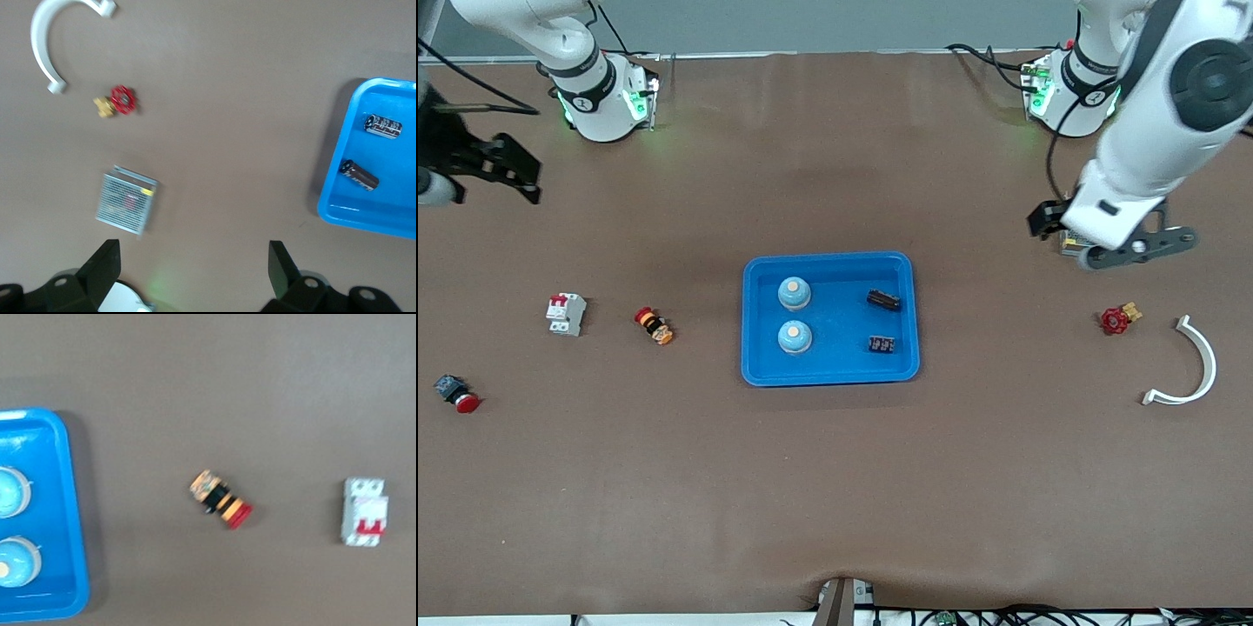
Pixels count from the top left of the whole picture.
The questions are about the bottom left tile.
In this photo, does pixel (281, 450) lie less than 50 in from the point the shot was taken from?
yes
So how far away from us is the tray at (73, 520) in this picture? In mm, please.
598 mm
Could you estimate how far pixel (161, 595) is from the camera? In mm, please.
627 mm
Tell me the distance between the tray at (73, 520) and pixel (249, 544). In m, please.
0.219 m
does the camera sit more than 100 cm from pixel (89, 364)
no
